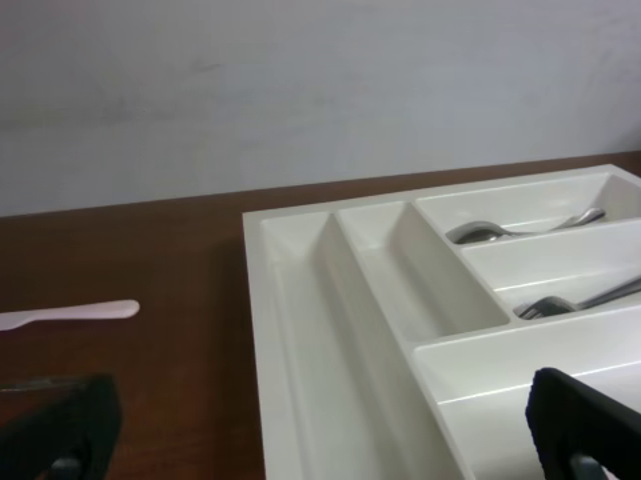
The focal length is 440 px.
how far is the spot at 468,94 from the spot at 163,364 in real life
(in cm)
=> About 51.5 cm.
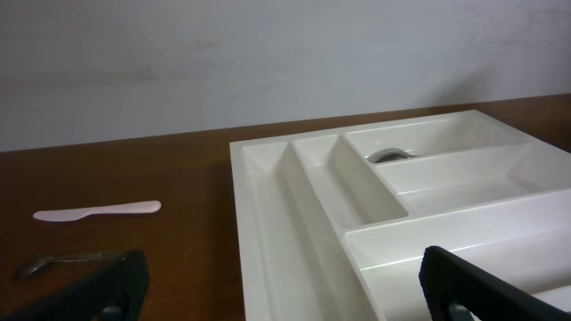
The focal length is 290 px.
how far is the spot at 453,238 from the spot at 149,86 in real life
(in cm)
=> About 54.8 cm.
